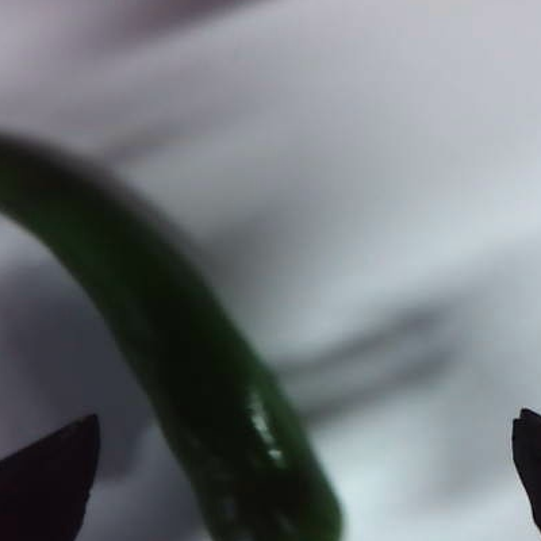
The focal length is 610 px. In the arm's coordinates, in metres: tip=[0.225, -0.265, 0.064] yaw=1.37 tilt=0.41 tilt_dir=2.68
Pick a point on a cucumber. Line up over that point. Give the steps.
Cucumber: pixel (206, 405)
Where the gripper would land: (296, 415)
Error right in the picture ~ -0.023 m
Error up in the picture ~ 0.004 m
Picture right, in the arm's axes = (cos(yaw), sin(yaw)) = (cos(1.37), sin(1.37)) = (0.199, 0.980)
Picture up, in the arm's axes = (-sin(yaw), cos(yaw)) = (-0.980, 0.199)
Move = error right * picture right + error up * picture up = -0.023 * (0.199, 0.980) + 0.004 * (-0.980, 0.199) = (-0.008, -0.022) m
New position = tip + move = (0.225, -0.265) + (-0.008, -0.022) = (0.217, -0.287) m
Length of the move = sqrt((-0.008)**2 + (-0.022)**2) = 0.023 m
Lined up already (within 0.02 m)? 0.023 >= 0.02, so no
